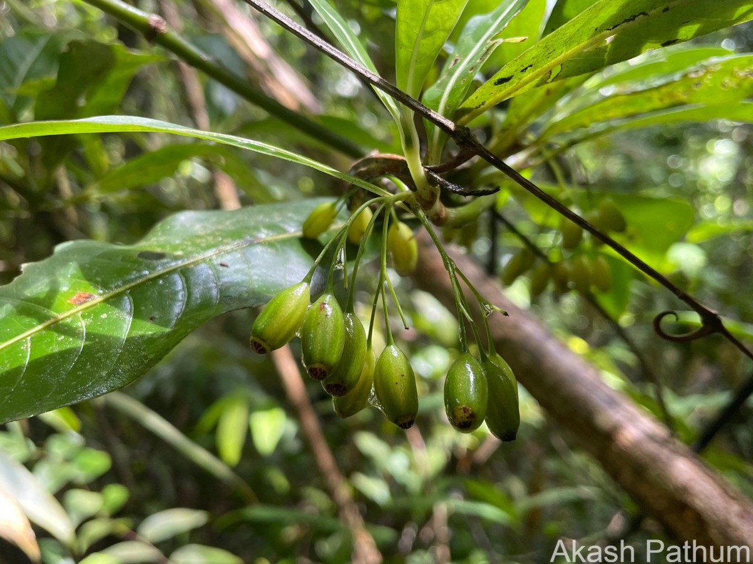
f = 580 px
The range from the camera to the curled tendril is 0.144 m.
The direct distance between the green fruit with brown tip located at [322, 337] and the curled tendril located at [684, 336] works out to 0.094 m.
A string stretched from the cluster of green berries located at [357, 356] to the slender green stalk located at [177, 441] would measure 0.209 m.
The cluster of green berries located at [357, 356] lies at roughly 0.116 m from the camera.
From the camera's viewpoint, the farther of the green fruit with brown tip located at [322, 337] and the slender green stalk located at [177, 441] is the slender green stalk.
